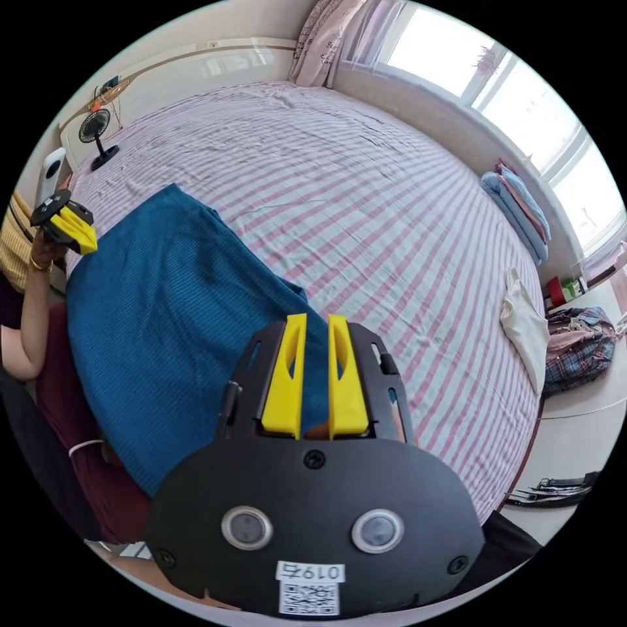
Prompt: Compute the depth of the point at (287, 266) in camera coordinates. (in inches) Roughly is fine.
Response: Approximately 11 in

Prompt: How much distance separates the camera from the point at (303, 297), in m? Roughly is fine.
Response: Approximately 0.25 m

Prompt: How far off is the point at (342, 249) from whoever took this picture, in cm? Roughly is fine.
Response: Approximately 31 cm

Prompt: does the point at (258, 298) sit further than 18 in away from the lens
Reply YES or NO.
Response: NO

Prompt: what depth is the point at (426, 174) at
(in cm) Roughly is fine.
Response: Approximately 50 cm

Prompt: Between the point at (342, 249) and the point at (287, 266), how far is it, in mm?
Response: Approximately 106 mm

